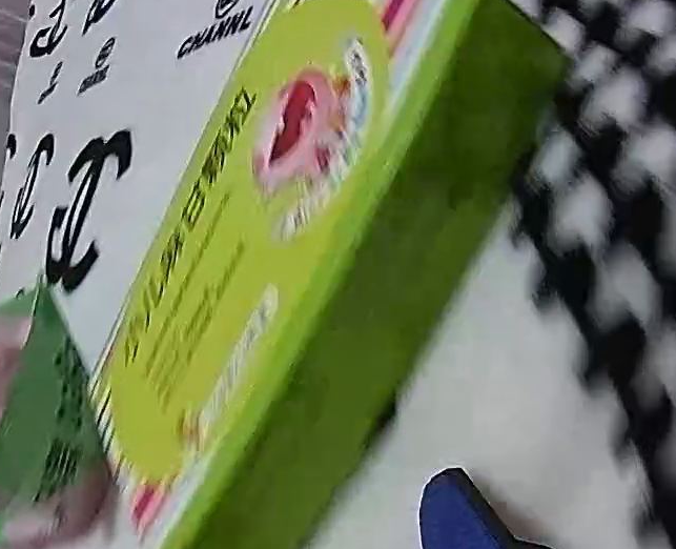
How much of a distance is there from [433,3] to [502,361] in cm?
6.1

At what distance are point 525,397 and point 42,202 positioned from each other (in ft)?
1.31

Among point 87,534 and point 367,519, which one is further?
point 87,534

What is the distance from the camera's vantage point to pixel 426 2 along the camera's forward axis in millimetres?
106

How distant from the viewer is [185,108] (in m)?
0.26

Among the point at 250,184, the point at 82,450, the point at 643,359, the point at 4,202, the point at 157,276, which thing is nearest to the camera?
the point at 643,359

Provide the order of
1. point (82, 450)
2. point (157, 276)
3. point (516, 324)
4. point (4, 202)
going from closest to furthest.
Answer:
point (516, 324)
point (157, 276)
point (82, 450)
point (4, 202)

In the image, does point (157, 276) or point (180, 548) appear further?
point (157, 276)

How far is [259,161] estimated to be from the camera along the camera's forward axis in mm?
133

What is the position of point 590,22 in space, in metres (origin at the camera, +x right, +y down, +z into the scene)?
(0.051, -0.047, 0.112)

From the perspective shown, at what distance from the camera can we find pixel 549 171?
0.368ft

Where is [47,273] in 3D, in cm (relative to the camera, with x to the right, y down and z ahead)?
(-16.8, -0.1, 34.9)

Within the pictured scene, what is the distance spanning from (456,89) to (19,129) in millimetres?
623

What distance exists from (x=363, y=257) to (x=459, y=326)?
24 mm

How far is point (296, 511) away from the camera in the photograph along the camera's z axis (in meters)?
0.12

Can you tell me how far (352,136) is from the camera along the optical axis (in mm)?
112

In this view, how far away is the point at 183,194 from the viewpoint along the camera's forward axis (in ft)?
0.51

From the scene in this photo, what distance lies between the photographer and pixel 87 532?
20.5cm

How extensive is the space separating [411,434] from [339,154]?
0.05 meters

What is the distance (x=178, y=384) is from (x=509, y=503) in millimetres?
73

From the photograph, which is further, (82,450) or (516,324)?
(82,450)

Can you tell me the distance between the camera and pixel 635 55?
0.10m

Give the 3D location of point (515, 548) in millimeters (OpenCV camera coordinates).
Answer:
(27, 37, 84)
